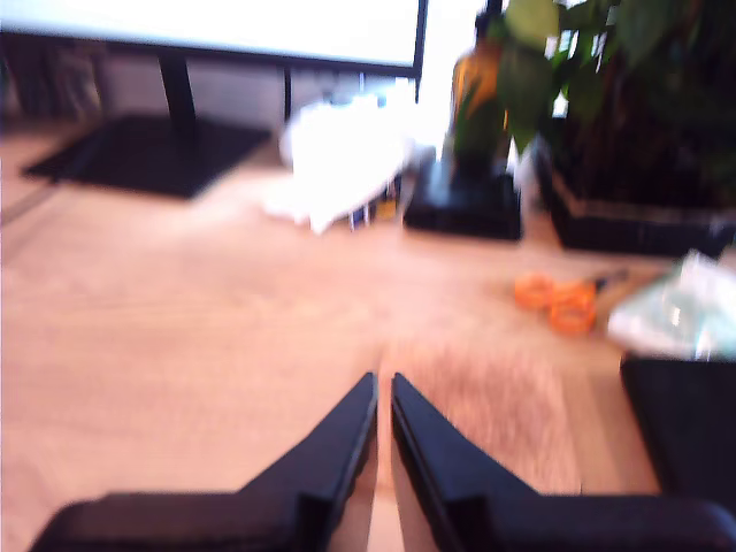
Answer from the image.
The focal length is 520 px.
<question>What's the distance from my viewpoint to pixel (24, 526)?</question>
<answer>About 22.1 cm.</answer>
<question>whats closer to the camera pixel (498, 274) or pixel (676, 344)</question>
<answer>Pixel (676, 344).</answer>
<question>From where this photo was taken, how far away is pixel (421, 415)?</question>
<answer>About 10.5 cm.</answer>
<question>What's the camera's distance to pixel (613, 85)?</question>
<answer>About 36.2 cm.</answer>
